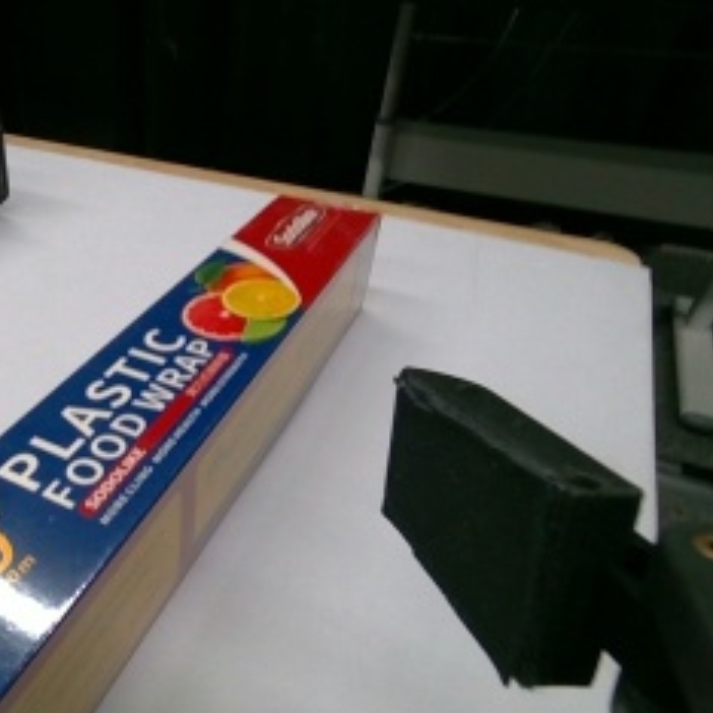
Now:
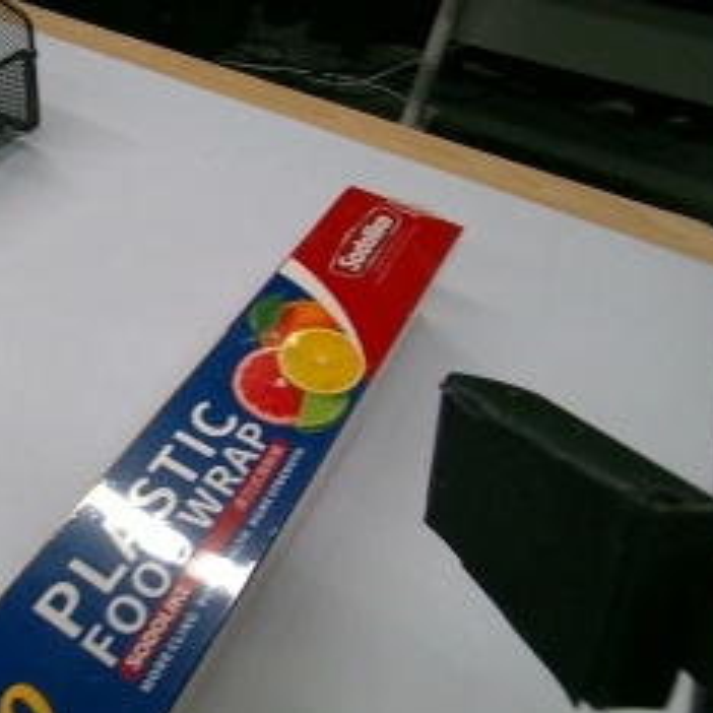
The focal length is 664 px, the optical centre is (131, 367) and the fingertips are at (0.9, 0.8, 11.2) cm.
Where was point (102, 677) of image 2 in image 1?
[61, 517]
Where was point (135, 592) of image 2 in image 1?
[93, 456]
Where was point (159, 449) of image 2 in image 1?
[115, 361]
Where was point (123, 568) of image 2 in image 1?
[81, 440]
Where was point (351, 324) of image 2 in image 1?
[286, 275]
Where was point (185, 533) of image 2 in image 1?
[139, 413]
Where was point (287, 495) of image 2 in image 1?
[234, 385]
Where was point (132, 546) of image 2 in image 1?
[89, 425]
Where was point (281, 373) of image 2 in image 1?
[225, 308]
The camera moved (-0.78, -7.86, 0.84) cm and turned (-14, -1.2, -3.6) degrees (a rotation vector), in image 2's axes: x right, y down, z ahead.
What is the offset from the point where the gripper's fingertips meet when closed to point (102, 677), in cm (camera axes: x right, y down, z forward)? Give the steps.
Match in image 1: (61, 517)
Lens distortion: small
Corrected for the turn = (61, 517) rotated by (14, 1.2, 3.6) degrees = (73, 348)
Shift in y = 348 - 677 = -329 px
Pixels from centre = 348 - 367 = -19 px
Depth = (focal length · move down - pixels from centre · move ahead) / shift = (664 · (-7.86) - (-19) · 0.84) / (-329) = (-5219.04 - (-15.96)) / (-329) = -5203.08 / (-329) = 15.8 cm
Right of the camera = (x - centre x) · depth / focal length = (102 - 131) · 15.8 / 664 = -0.7 cm
Down from the camera = (y - centre y) · depth / focal length = (677 - 367) · 15.8 / 664 = 7.4 cm
From the fingertips = (right, down, depth) - fingertips = (-0.7, 7.4, 15.8) - (0.9, 0.8, 11.2) = (-1.6, 6.6, 4.6) cm
If I closed now, would that point be between the fingertips? no
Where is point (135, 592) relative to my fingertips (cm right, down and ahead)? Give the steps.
Match in image 1: (93, 456)
Lens distortion: small
Corrected for the turn = (93, 456) rotated by (14, 1.2, 3.6) degrees = (107, 291)
Shift in y = 291 - 592 = -301 px
Pixels from centre = 291 - 367 = -76 px
Depth = (focal length · move down - pixels from centre · move ahead) / shift = (664 · (-7.86) - (-76) · 0.84) / (-301) = (-5219.04 - (-63.84)) / (-301) = -5155.2 / (-301) = 17.1 cm
Right of the camera = (x - centre x) · depth / focal length = (135 - 131) · 17.1 / 664 = 0.1 cm
Down from the camera = (y - centre y) · depth / focal length = (592 - 367) · 17.1 / 664 = 5.8 cm
From the fingertips = (right, down, depth) - fingertips = (0.1, 5.8, 17.1) - (0.9, 0.8, 11.2) = (-0.8, 5.0, 5.9) cm
If I closed now, would that point be between the fingertips? no
